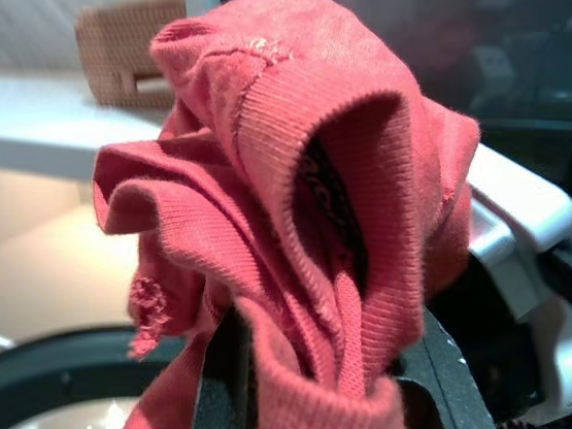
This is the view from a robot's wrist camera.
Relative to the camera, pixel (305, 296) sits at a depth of 71 mm.
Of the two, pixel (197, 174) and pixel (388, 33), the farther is pixel (388, 33).
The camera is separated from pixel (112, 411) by 372 mm.
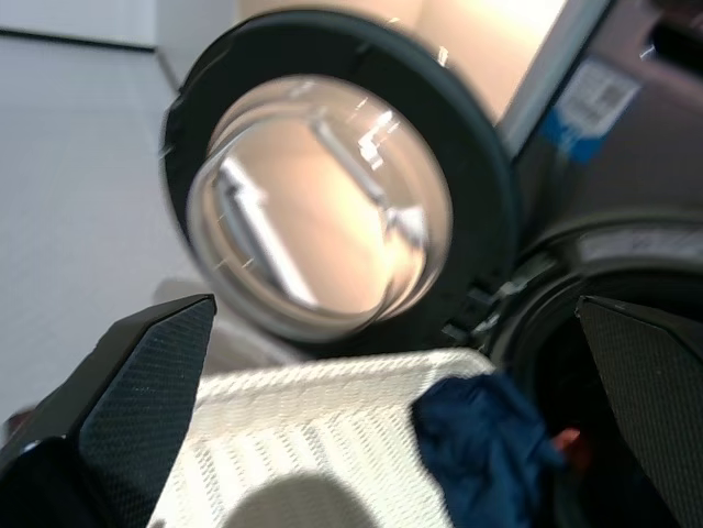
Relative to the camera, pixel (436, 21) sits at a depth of 479 mm.
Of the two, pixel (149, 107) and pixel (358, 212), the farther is pixel (149, 107).
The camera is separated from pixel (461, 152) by 386 mm.
